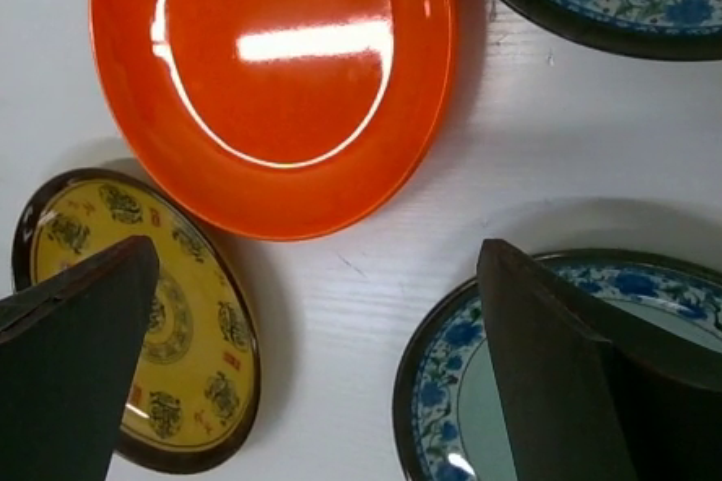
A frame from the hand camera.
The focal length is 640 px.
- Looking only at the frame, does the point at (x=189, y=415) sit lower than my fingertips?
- Yes.
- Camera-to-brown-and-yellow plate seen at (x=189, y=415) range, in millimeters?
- Estimated at 304 mm.
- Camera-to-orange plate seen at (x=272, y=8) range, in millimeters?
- Estimated at 229 mm.
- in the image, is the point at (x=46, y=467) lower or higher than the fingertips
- In the image, the point at (x=46, y=467) appears lower than the fingertips.
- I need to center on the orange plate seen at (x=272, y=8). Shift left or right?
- Going by the photo, left.
